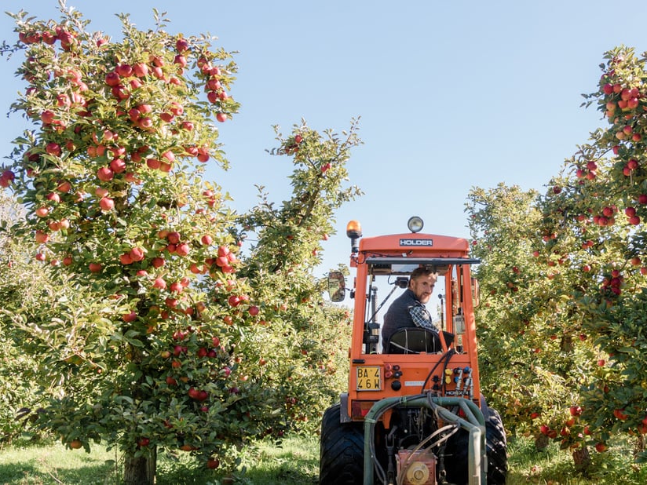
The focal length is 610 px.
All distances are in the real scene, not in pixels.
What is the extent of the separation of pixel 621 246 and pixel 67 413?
18.1ft

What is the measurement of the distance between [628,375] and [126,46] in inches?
210

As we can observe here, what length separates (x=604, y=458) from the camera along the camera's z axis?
7870mm

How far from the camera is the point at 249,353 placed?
255 inches

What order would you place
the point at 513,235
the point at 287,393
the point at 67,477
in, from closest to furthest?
the point at 287,393, the point at 67,477, the point at 513,235

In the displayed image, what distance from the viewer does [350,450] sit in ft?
17.4

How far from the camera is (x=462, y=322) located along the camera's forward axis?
5.16 m

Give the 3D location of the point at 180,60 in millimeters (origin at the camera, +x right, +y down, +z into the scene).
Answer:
(-1321, -1722, 5977)

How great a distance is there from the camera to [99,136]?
5207mm

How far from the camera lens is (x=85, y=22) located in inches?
227

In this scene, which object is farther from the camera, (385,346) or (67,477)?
(67,477)

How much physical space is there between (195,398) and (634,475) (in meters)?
5.15

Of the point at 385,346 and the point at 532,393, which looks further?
the point at 532,393

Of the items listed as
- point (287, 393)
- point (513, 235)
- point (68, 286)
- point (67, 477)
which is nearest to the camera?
point (68, 286)

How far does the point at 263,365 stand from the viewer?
6798 mm

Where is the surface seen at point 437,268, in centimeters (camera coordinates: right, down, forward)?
(110, 25, 570)

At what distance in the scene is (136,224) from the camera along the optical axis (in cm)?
535

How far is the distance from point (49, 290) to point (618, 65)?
5.31 m

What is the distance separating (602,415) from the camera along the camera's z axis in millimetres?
5175

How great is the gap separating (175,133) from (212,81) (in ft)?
2.86

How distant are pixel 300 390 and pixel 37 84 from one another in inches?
157

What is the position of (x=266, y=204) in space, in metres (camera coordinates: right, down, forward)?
(-0.75, -0.52, 8.55)
